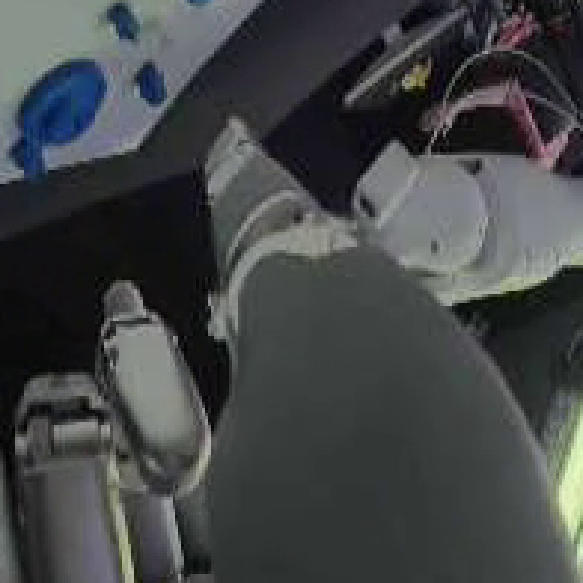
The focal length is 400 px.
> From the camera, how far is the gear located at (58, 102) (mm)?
210mm.
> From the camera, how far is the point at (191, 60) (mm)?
318mm.
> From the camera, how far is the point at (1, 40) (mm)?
145mm.
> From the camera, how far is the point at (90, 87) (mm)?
223mm.
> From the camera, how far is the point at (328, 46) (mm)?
504mm.
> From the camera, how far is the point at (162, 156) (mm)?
475mm.
